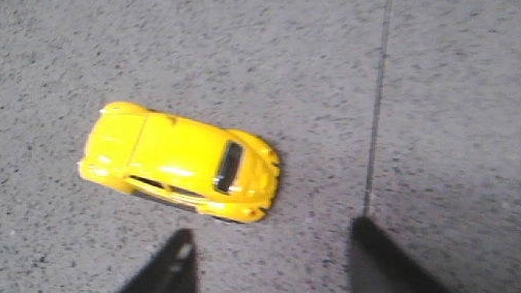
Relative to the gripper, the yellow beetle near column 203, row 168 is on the left.
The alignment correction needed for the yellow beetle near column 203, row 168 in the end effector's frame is 0.04 m to the left and 0.04 m down.
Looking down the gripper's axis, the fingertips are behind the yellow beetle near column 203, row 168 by 0.12 m.
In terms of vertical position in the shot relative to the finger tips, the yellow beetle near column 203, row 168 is further up.
